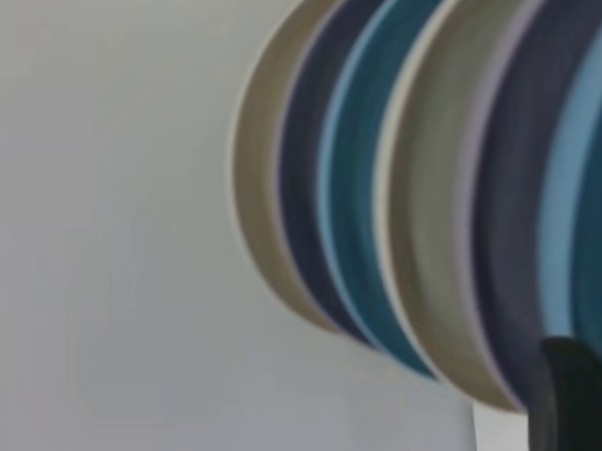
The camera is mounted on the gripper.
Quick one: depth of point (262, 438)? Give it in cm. about 49.5 cm
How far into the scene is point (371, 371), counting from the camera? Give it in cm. about 52.8 cm
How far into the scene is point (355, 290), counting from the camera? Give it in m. about 0.319 m
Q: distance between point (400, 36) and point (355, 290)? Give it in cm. about 10.4 cm
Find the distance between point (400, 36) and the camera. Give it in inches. about 12.5 in
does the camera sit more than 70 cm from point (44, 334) no
